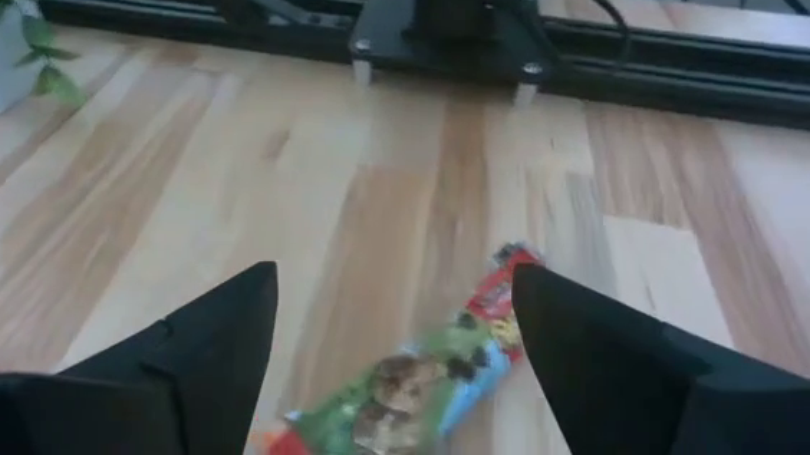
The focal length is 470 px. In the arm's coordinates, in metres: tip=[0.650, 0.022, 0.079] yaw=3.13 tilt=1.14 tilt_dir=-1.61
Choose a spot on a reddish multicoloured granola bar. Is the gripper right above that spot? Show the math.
Reddish multicoloured granola bar: pixel (415, 383)
Going straight down, the gripper lands at: (372, 387)
Error right in the image ≈ 0.014 m
Error up in the image ≈ 0.002 m
Image right, in the arm's axes = (cos(yaw), sin(yaw)) = (cos(3.13), sin(3.13)) = (-1.000, 0.012)
Image up, in the arm's axes = (-sin(yaw), cos(yaw)) = (-0.012, -1.000)
Move = error right · image right + error up · image up = 0.014 · (-1.000, 0.012) + 0.002 · (-0.012, -1.000) = (-0.014, -0.002) m
Target = tip + move = (0.650, 0.022) + (-0.014, -0.002) = (0.636, 0.020) m
Distance to move = √((-0.014)² + (-0.002)²) = 0.014 m
Lined up (within 0.02 m)? 0.014 < 0.02, so yes
